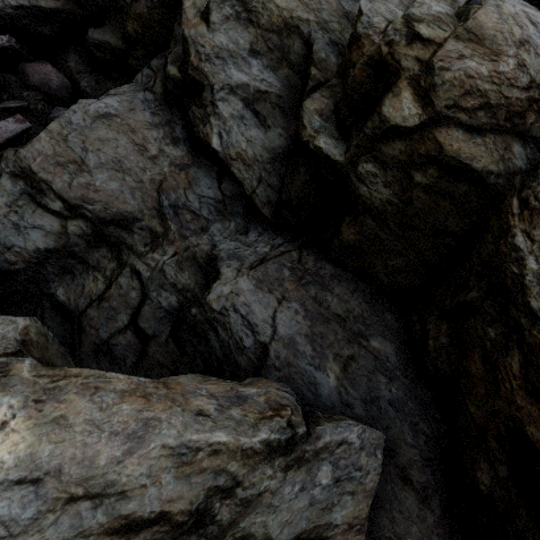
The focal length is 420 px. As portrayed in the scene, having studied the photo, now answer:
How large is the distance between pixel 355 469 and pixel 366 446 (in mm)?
192

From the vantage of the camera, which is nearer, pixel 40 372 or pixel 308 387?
pixel 40 372

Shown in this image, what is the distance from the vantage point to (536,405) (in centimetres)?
318

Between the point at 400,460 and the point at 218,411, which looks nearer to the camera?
the point at 218,411

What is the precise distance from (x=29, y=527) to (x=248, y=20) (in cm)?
627

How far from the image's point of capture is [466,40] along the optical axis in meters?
3.71

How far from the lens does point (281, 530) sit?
3304mm

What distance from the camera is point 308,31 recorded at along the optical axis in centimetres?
585

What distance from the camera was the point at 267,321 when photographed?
469 centimetres

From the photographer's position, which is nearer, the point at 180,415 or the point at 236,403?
the point at 180,415

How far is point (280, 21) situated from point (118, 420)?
569 centimetres

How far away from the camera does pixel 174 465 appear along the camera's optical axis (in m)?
2.80

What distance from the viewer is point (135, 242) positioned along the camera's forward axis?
18.4 feet

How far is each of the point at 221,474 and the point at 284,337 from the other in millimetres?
1839

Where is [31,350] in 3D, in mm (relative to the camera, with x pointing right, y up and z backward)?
(-1784, -579, -3349)

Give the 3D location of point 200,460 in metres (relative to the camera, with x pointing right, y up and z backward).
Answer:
(-0.44, -1.19, -2.87)

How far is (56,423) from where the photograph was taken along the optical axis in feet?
8.79

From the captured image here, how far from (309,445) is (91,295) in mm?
3417

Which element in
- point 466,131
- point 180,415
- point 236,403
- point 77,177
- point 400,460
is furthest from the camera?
point 77,177

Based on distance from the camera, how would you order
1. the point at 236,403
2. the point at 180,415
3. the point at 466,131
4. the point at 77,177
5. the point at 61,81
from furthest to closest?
the point at 61,81, the point at 77,177, the point at 466,131, the point at 236,403, the point at 180,415

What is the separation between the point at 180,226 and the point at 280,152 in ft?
5.52

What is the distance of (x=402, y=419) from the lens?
4448 mm

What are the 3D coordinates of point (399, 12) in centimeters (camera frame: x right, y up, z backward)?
(144, 287, -434)
